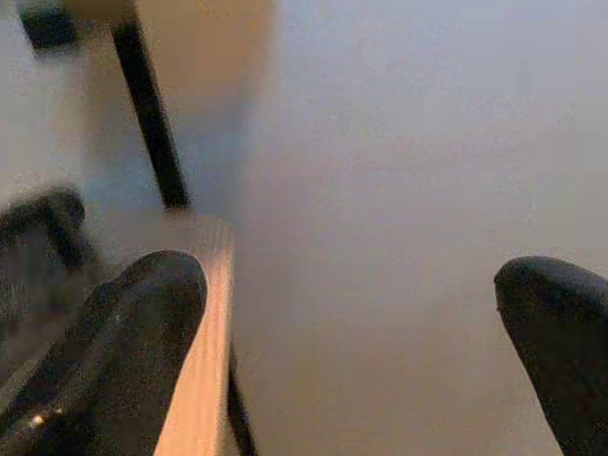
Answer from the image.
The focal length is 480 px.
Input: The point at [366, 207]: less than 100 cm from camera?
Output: Yes.
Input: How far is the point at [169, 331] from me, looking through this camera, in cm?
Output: Its depth is about 8.6 cm.
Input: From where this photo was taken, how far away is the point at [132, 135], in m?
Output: It's about 0.413 m away.
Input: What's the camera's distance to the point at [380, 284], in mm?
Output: The camera is 528 mm from the point at [380, 284].
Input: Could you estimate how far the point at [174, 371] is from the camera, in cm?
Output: It's 9.0 cm away.
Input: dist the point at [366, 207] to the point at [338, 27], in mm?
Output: Approximately 171 mm.
